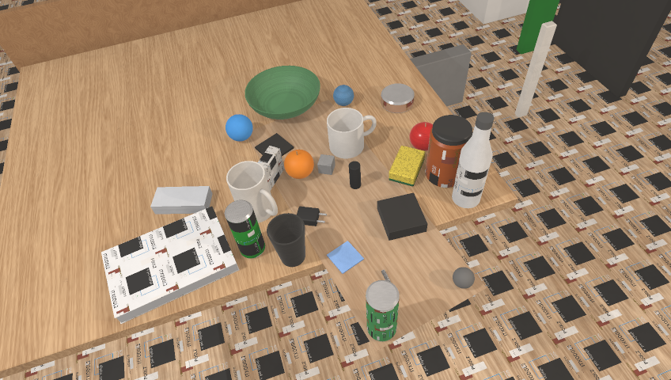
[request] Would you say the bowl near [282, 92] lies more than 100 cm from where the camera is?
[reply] Yes
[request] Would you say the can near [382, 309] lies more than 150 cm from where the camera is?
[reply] No
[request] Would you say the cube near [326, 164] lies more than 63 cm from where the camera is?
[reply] Yes
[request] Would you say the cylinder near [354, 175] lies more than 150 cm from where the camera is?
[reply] No
